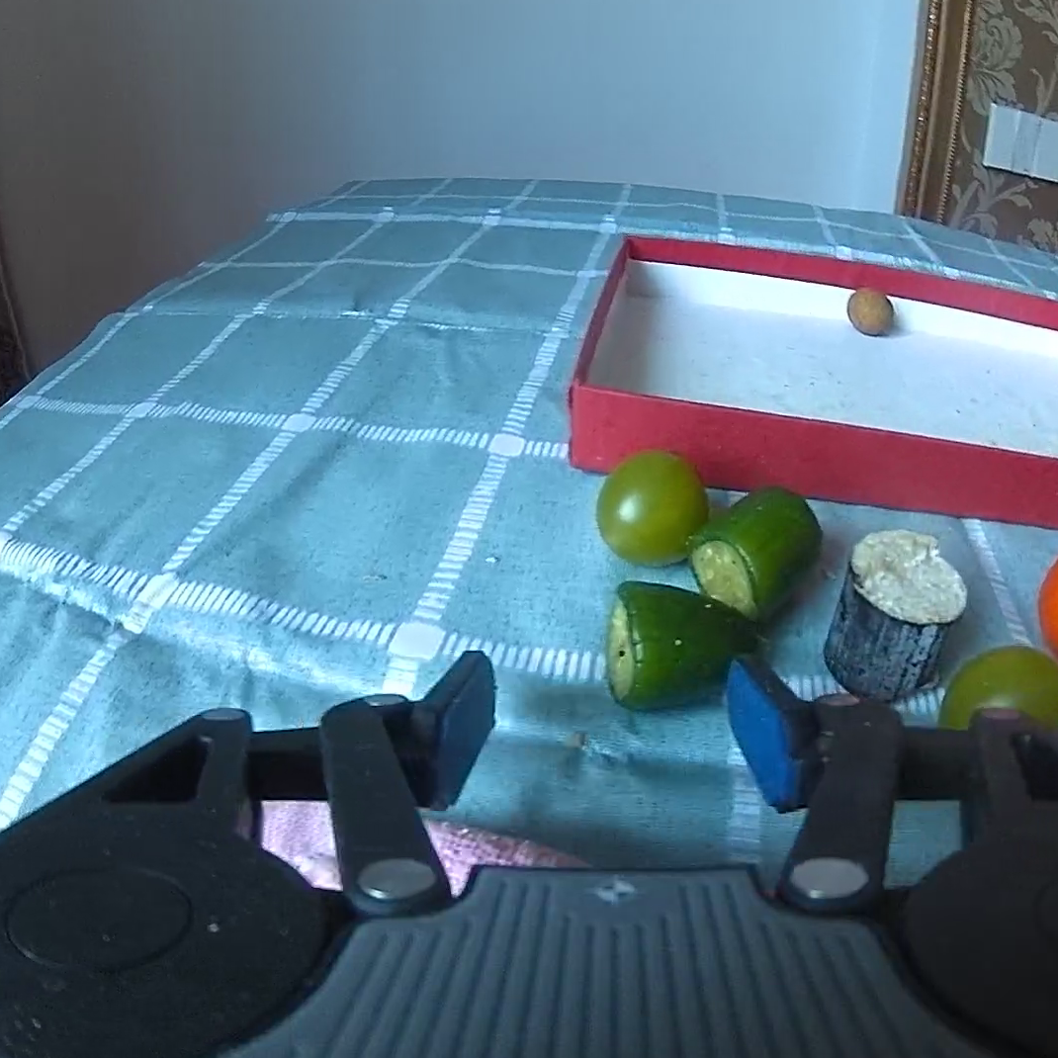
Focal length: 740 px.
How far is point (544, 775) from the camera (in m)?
0.16
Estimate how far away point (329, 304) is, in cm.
38.6
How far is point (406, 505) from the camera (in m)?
0.24
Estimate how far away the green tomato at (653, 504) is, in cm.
21.5
